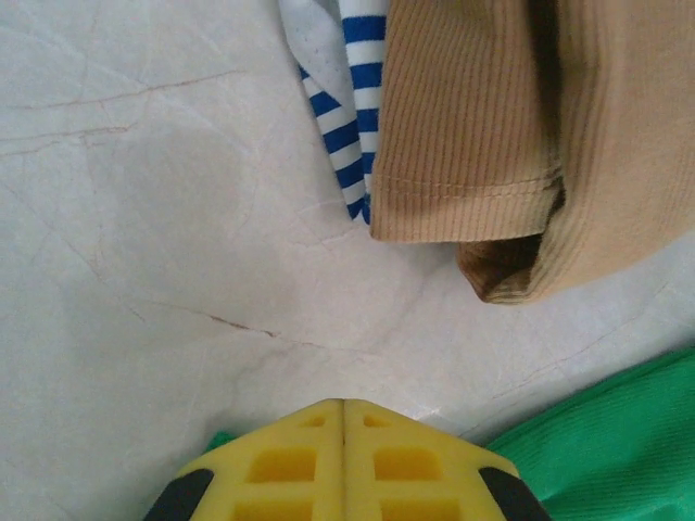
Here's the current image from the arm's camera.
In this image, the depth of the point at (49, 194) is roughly 9 centimetres.
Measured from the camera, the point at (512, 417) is 15 centimetres away.
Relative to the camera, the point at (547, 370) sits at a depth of 15 centimetres.
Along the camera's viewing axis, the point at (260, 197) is 11 centimetres out.
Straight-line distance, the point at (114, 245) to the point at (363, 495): 8 centimetres.
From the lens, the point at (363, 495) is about 6 centimetres away.
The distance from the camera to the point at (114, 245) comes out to 10 centimetres.
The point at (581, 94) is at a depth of 7 centimetres.
